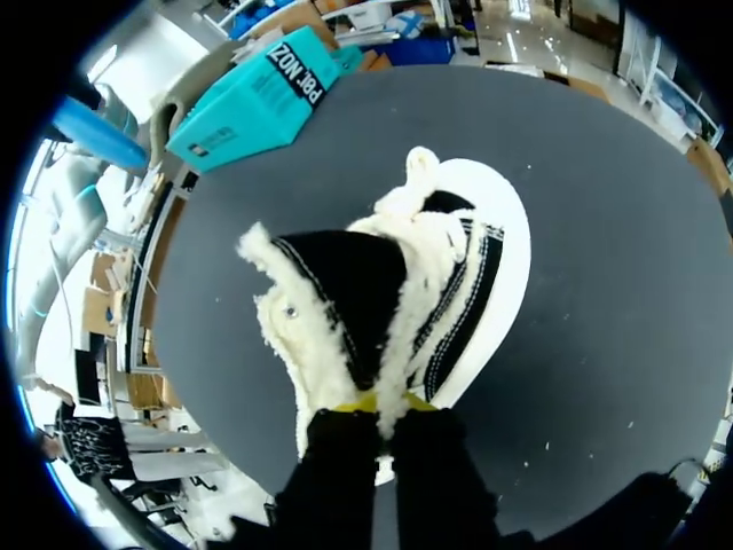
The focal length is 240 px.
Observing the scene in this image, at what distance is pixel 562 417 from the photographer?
0.134 m

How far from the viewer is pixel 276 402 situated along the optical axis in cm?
22.3

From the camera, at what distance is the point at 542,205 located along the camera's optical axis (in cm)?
17.3

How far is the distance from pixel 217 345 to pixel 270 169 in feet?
0.909

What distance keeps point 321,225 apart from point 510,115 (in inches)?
10.48

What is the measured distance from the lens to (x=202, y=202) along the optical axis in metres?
0.390

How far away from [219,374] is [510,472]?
35.8 centimetres

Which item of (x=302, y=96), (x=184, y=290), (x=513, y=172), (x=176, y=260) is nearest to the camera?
(x=513, y=172)

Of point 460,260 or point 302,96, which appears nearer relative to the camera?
point 460,260

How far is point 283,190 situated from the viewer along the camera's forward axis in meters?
0.285

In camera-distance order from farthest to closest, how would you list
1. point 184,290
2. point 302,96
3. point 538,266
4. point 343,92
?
1. point 184,290
2. point 343,92
3. point 302,96
4. point 538,266

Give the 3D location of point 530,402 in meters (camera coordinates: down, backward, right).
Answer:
(0.086, -0.148, 0.117)

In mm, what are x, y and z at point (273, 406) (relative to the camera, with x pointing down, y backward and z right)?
(124, -224, -120)

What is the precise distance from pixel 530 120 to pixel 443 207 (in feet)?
0.613

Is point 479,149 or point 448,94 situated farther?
point 448,94

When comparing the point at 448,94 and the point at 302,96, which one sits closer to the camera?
the point at 448,94

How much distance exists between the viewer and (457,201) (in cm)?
18.2

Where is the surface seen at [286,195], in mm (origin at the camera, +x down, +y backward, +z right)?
(-128, -280, -125)

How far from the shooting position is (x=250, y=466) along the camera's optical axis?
8.66 inches

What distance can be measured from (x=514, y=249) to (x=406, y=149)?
0.161 metres

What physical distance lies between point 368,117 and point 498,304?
290mm

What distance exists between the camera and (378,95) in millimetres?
274

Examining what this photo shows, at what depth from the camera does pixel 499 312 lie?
0.170 metres
